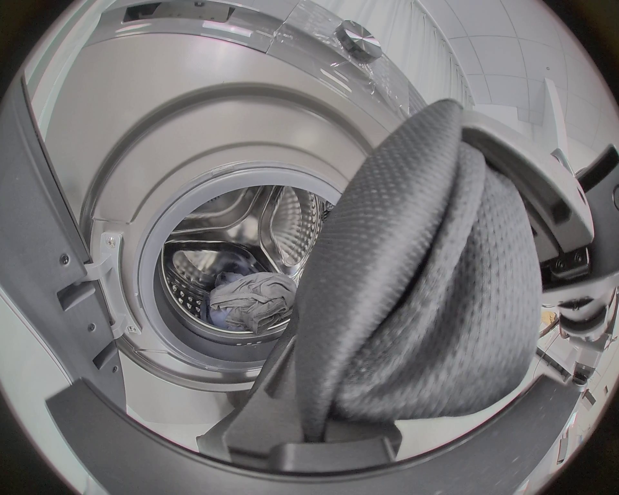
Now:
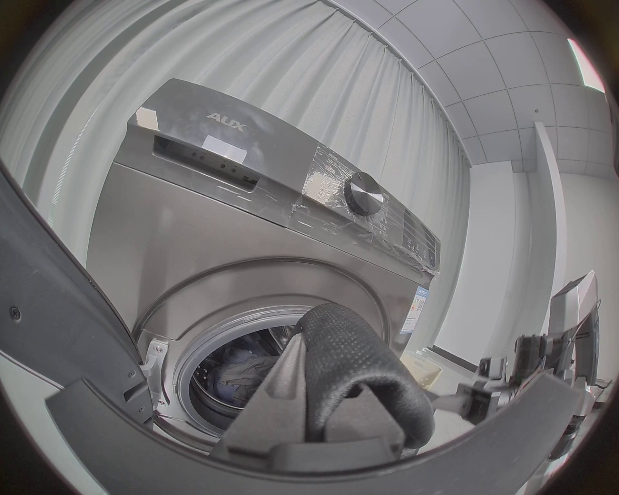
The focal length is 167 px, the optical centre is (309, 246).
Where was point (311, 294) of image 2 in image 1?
[302, 147]
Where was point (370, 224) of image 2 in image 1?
[370, 72]
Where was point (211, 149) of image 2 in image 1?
out of view
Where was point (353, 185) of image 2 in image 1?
[346, 30]
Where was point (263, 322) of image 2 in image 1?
[241, 176]
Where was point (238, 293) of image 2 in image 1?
[204, 137]
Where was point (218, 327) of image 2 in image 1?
[178, 189]
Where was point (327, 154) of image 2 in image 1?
[312, 5]
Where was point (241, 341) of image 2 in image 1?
[232, 263]
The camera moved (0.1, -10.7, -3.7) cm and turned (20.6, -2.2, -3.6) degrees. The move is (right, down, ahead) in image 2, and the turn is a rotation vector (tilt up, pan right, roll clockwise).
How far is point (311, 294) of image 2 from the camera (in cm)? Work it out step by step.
In image 1: (302, 147)
Lens distortion: too large to triangulate
Depth by eye ≈ 22.3 cm
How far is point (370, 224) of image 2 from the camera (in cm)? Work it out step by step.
In image 1: (370, 72)
Lens distortion: too large to triangulate
Depth by eye ≈ 22.7 cm
